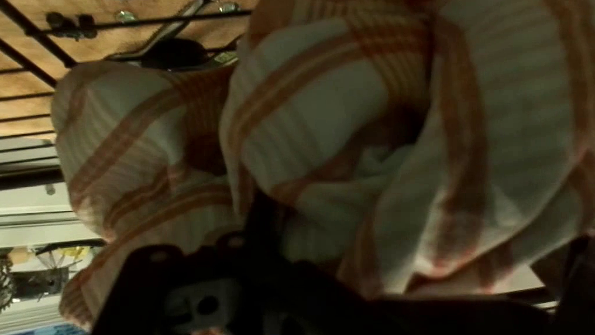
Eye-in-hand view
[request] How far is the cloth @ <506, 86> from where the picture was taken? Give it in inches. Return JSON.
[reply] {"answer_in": 4.0}
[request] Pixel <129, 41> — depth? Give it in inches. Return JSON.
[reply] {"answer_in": 17.7}
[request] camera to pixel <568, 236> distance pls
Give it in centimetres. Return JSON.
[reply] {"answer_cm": 11.3}
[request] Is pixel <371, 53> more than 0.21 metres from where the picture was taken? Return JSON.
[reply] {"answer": false}
